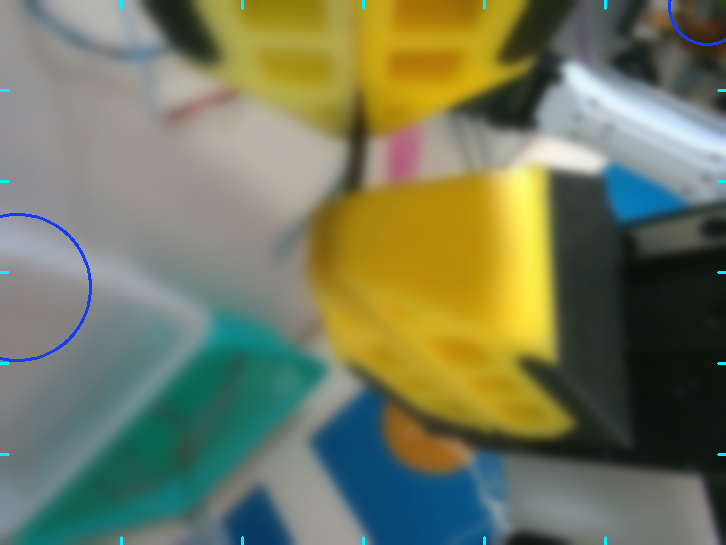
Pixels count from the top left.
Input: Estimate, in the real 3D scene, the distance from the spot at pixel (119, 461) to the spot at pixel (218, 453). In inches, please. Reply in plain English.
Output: Straight-line distance, the spot at pixel (119, 461) to the spot at pixel (218, 453): 5.5 inches.
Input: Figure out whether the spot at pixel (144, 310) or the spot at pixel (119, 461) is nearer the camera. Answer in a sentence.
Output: When the spot at pixel (119, 461) and the spot at pixel (144, 310) are compared by distance to the camera, the closer is the spot at pixel (144, 310).
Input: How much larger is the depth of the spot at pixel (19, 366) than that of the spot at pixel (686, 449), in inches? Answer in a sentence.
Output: Compared with the spot at pixel (686, 449), the spot at pixel (19, 366) is farther from the lens by 14.2 inches.
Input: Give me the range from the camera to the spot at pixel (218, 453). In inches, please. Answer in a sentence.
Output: The range from the camera to the spot at pixel (218, 453) is 27.3 inches.
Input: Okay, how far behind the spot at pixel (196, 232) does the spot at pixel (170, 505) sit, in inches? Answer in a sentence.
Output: The front-to-back separation from the spot at pixel (196, 232) back to the spot at pixel (170, 505) is 7.8 inches.
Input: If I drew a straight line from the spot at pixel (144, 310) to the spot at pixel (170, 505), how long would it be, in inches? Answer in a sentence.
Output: The estimated distance from the spot at pixel (170, 505) to the spot at pixel (144, 310) is 15.7 inches.
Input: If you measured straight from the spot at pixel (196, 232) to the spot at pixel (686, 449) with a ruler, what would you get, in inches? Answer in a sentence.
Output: The Euclidean distance from the spot at pixel (196, 232) to the spot at pixel (686, 449) measures 18.5 inches.
